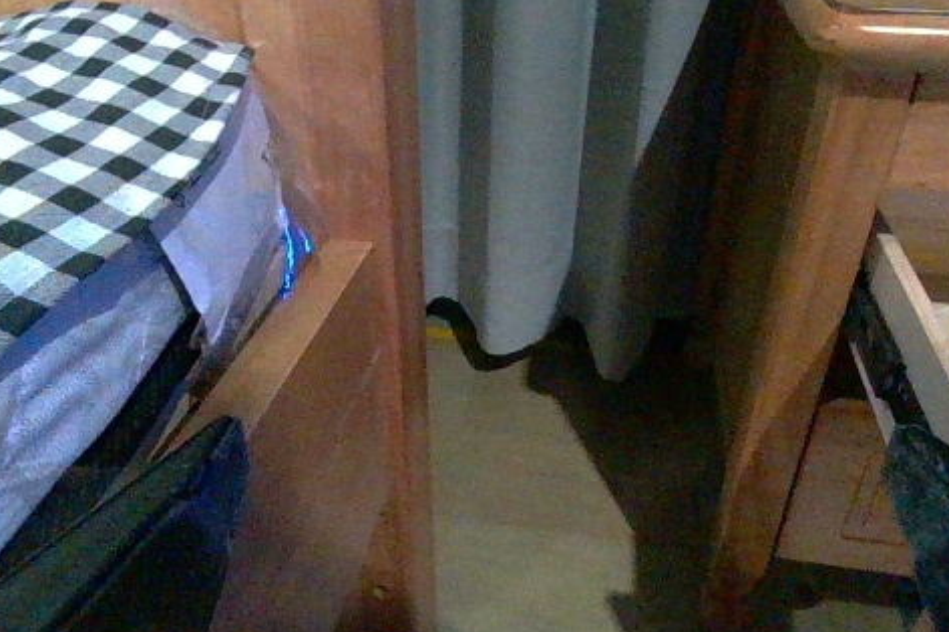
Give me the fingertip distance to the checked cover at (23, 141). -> 21.4 cm
